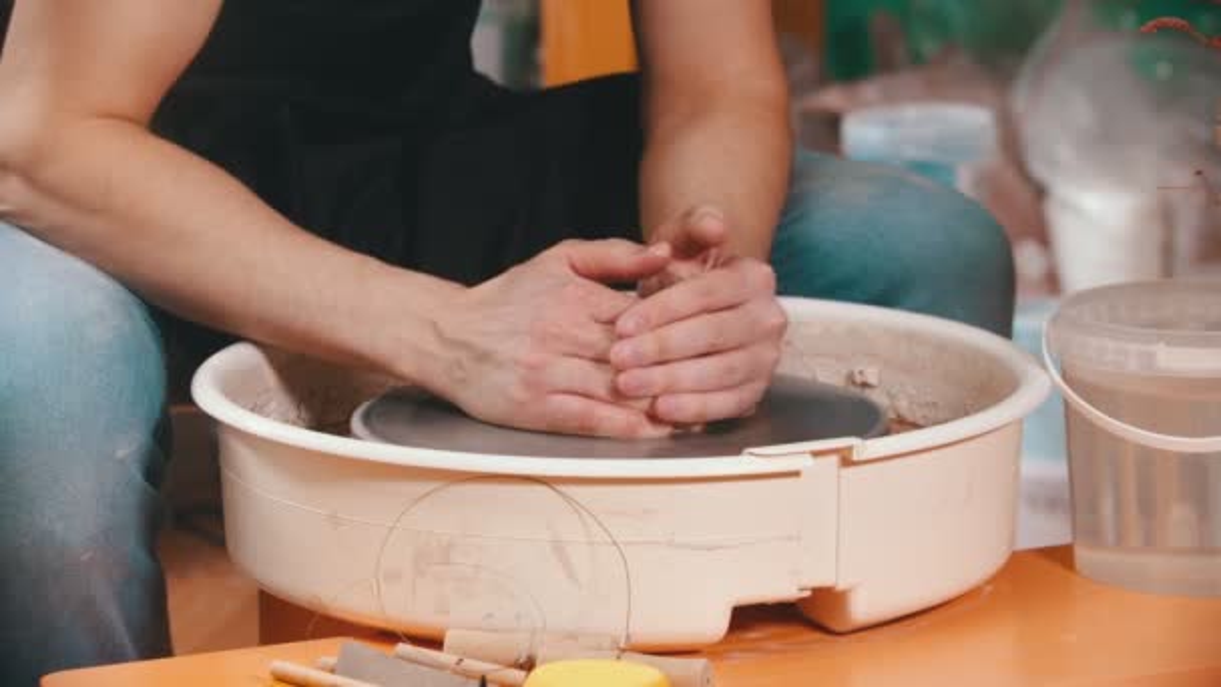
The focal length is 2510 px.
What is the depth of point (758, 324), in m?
1.577
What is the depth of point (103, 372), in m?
1.563
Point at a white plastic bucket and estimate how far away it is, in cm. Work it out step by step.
Location: (1105, 238)
Opposite edges: (1049, 227), (1165, 246)
Size in the image = √((1165 - 1049)² + (246 - 227)²) = 118 px
True size ≈ 14.1 cm
Distance = focal length · true size / size in the image = 2510 · 14.1 / 118 = 299.9 cm
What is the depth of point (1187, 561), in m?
1.498
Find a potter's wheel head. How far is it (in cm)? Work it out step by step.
Location: (713, 440)
Opposite edges: (356, 432), (882, 420)
Size in the image = √((882 - 356)² + (432 - 420)²) = 526 px
True size ≈ 33.0 cm
Distance = focal length · true size / size in the image = 2510 · 33.0 / 526 = 157.5 cm
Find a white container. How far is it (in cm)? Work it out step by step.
Location: (633, 511)
Opposite edges: (229, 523), (1013, 481)
Size in the image = √((1013 - 229)² + (523 - 481)²) = 785 px
True size ≈ 44.1 cm
Distance = focal length · true size / size in the image = 2510 · 44.1 / 785 = 141.0 cm
